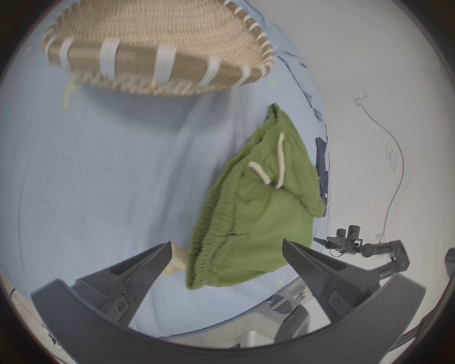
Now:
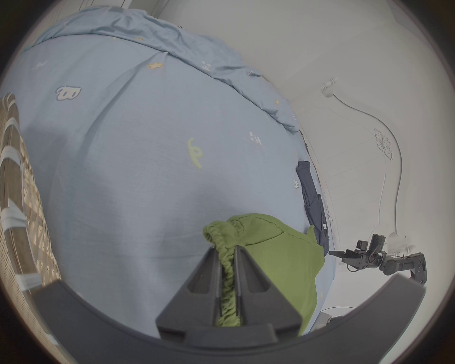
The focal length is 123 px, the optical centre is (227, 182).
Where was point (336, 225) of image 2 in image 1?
[333, 210]
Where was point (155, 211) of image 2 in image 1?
[259, 88]
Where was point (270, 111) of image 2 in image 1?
[307, 95]
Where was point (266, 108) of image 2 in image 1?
[305, 91]
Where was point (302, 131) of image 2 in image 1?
[327, 126]
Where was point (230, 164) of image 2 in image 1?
[283, 99]
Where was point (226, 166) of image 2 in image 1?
[282, 98]
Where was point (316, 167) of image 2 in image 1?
[330, 156]
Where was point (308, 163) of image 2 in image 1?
[325, 144]
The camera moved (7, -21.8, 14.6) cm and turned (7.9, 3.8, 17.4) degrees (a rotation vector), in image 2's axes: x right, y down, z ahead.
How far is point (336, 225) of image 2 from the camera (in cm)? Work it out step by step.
Match in image 1: (333, 210)
Lens distortion: too large to triangulate
Estimated depth ~ 63.9 cm
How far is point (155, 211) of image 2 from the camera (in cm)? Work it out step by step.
Match in image 1: (259, 88)
Lens distortion: too large to triangulate
Estimated depth ~ 11.7 cm
